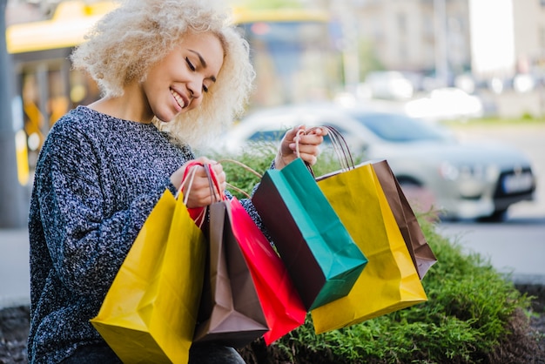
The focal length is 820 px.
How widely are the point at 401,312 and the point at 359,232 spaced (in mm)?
1377

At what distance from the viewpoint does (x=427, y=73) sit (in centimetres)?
7294

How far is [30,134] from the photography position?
1379cm

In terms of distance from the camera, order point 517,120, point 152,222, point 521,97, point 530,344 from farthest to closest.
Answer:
point 521,97 → point 517,120 → point 530,344 → point 152,222

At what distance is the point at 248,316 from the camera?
1.83 m

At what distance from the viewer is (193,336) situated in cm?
192

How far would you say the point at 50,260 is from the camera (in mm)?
2176

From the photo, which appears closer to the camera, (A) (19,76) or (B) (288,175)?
(B) (288,175)

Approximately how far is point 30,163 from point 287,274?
12121mm

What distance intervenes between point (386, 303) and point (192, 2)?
994 millimetres

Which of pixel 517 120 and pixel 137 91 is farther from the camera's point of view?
pixel 517 120

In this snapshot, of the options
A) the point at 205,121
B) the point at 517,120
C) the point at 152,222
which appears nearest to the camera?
the point at 152,222

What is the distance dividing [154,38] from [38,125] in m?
11.9

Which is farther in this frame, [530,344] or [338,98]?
[338,98]

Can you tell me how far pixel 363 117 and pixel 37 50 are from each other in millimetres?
6130

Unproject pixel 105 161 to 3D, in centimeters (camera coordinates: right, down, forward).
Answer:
(-43, -5, 213)

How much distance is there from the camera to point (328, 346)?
308 centimetres

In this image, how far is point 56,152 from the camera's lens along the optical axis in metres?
2.05

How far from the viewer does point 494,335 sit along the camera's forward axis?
10.6 ft

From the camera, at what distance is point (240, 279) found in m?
1.85

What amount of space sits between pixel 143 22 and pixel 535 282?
9.45 ft

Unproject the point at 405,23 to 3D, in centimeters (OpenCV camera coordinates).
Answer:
(1173, -1396, 7256)

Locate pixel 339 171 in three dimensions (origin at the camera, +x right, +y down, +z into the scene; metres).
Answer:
(0.18, -0.03, 2.23)
